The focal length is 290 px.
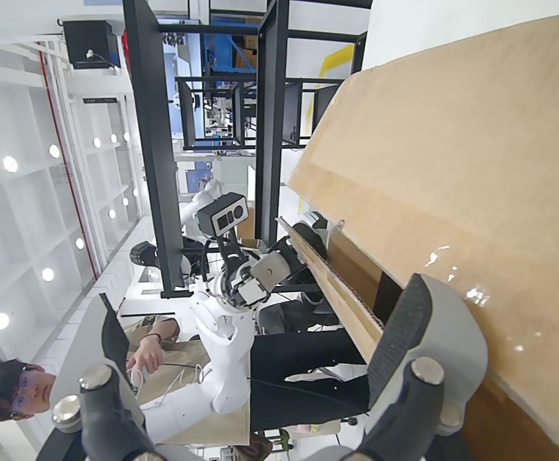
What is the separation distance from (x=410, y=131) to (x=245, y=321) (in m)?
0.442

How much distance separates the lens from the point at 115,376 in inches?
2.93

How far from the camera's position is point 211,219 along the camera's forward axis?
1.216 ft

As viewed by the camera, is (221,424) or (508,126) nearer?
(508,126)

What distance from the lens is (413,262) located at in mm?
115

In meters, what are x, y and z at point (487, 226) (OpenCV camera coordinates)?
(0.066, -0.001, 0.093)

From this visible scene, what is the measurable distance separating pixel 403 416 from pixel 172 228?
93.4 centimetres

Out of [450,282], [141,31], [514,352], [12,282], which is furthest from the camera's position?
[12,282]

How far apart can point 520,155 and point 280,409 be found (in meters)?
0.961

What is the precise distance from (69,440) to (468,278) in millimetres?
122

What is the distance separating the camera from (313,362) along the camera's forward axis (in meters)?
0.972

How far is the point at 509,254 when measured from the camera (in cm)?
8.4

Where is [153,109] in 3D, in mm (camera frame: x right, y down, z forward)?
(-338, -318, 798)

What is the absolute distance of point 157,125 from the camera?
819mm

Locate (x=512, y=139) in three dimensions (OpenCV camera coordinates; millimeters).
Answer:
(76, -30, 98)

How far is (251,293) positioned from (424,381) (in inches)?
12.44

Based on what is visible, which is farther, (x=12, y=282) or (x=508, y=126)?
(x=12, y=282)

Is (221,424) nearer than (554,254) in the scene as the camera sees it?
No

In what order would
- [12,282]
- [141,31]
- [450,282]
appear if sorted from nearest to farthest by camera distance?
[450,282], [141,31], [12,282]

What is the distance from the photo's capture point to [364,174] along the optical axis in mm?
178

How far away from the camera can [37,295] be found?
12.904ft

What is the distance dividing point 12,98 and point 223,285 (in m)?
5.343

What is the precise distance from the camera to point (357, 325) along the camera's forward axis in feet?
0.528
